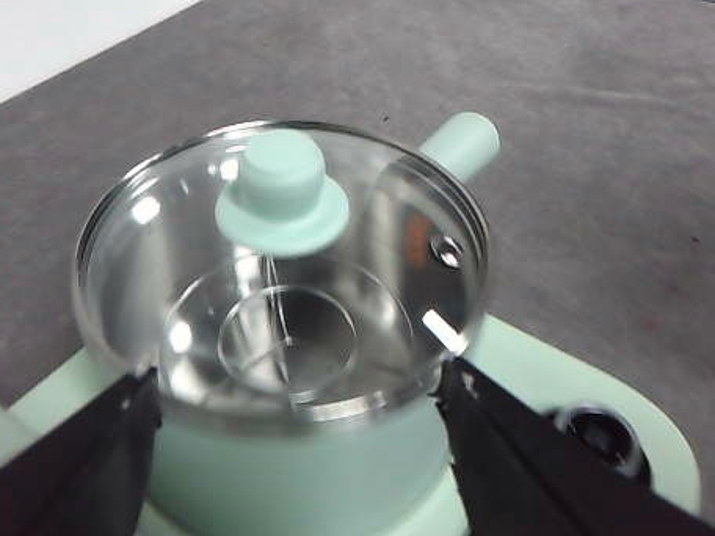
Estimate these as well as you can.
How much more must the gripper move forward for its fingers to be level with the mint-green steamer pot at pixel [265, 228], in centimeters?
12.7 centimeters
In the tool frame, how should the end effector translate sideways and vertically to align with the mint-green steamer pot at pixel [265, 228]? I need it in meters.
left by 0.013 meters, down by 0.022 meters
